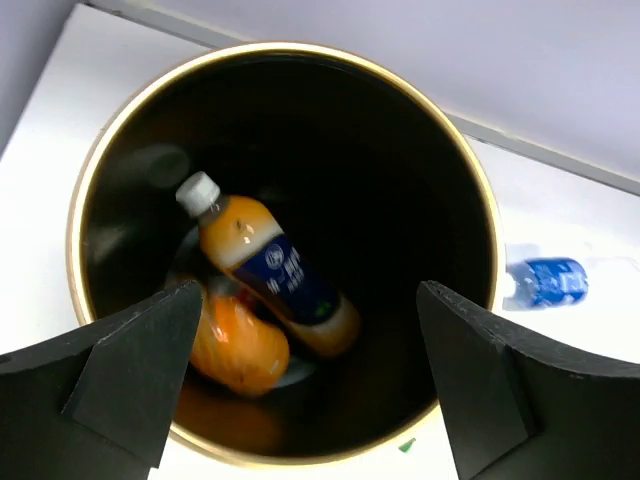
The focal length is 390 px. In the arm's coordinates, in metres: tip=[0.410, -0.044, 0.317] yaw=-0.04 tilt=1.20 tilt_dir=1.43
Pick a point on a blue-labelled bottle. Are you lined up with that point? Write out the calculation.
Blue-labelled bottle: at (538, 282)
Spot straight below the gripper: (266, 324)
Error right in the picture ≈ 0.336 m
Error up in the picture ≈ 0.065 m
Picture right, in the arm's axes = (cos(yaw), sin(yaw)) = (cos(-0.04), sin(-0.04)) = (0.999, -0.040)
Picture up, in the arm's axes = (-sin(yaw), cos(yaw)) = (0.040, 0.999)
Move = error right * picture right + error up * picture up = 0.336 * (0.999, -0.040) + 0.065 * (0.040, 0.999) = (0.338, 0.051) m
Goal = tip + move = (0.410, -0.044) + (0.338, 0.051) = (0.748, 0.007) m
Distance to move = sqrt(0.338^2 + 0.051^2) = 0.342 m
Lined up (within 0.02 m)? 0.342 >= 0.02, so no
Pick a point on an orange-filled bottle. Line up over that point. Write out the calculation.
Orange-filled bottle: at (243, 240)
Spot straight below the gripper: (266, 324)
Error right in the picture ≈ -0.020 m
Error up in the picture ≈ 0.062 m
Picture right, in the arm's axes = (cos(yaw), sin(yaw)) = (cos(-0.04), sin(-0.04)) = (0.999, -0.040)
Picture up, in the arm's axes = (-sin(yaw), cos(yaw)) = (0.040, 0.999)
Move = error right * picture right + error up * picture up = -0.020 * (0.999, -0.040) + 0.062 * (0.040, 0.999) = (-0.018, 0.063) m
Goal = tip + move = (0.410, -0.044) + (-0.018, 0.063) = (0.392, 0.019) m
Distance to move = sqrt((-0.018)^2 + 0.063^2) = 0.066 m
Lined up to begin with (within 0.02 m)? 0.066 >= 0.02, so no
